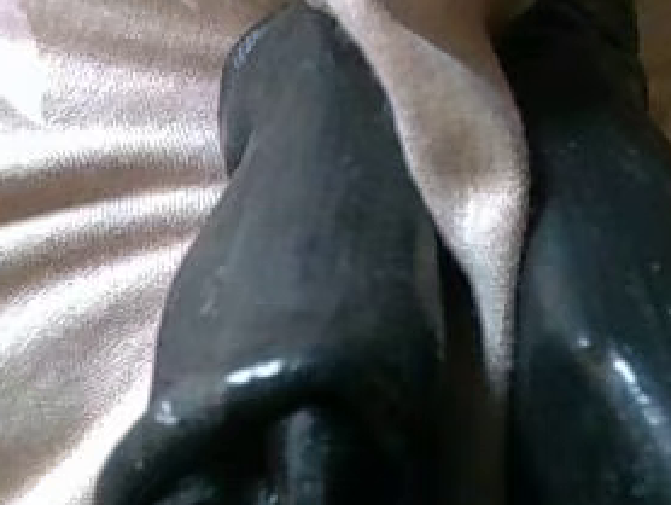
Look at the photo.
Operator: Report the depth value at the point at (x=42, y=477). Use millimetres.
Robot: 98 millimetres.
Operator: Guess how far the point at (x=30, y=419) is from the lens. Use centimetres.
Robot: 9.7 centimetres.
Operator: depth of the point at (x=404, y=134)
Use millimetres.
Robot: 58 millimetres.
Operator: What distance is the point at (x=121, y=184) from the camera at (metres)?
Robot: 0.095 metres.
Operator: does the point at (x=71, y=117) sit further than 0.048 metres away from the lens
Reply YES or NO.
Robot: YES.
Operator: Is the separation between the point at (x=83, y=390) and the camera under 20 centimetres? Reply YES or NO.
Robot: YES.
